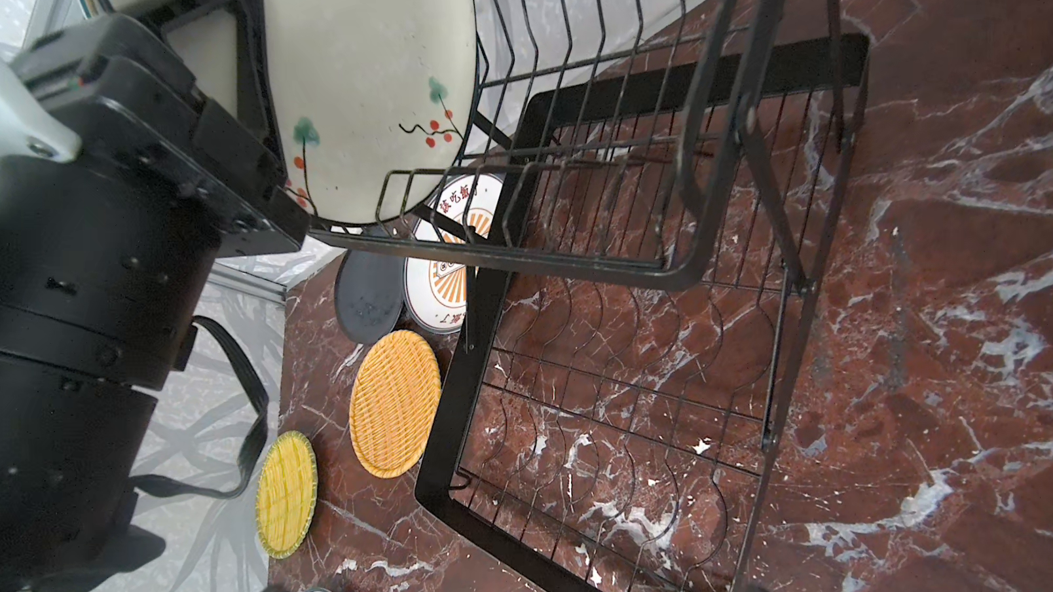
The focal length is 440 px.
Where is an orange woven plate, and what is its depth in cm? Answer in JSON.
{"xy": [395, 397], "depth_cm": 58.8}
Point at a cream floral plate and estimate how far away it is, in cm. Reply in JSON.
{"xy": [369, 21], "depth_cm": 23.0}
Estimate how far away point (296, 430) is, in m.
0.74
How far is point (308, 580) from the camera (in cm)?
64.8
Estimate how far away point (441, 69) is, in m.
0.27
